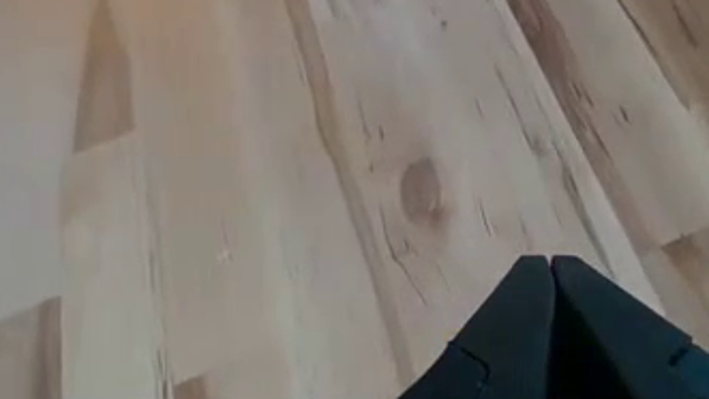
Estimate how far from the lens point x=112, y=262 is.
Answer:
12.4 inches.
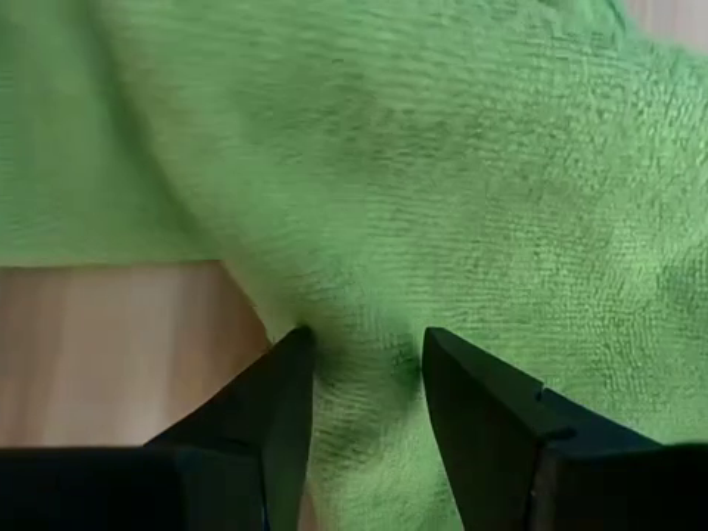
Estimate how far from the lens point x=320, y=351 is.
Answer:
4.3 inches.
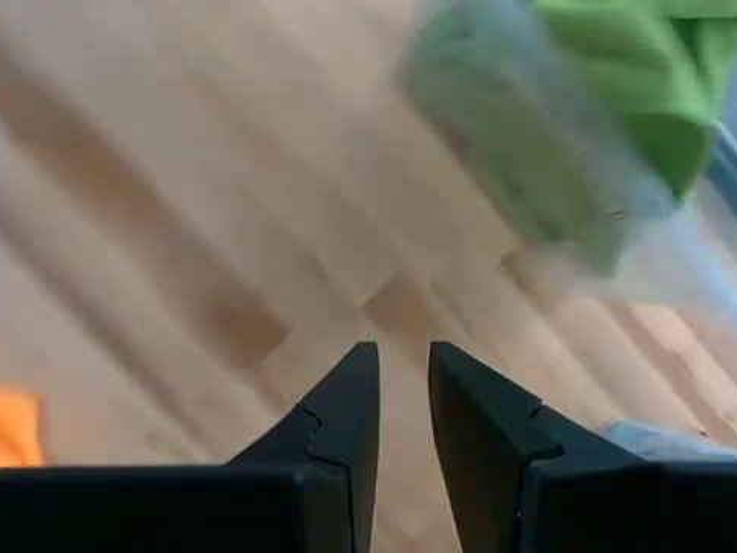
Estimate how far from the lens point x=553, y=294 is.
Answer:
14.2 inches.
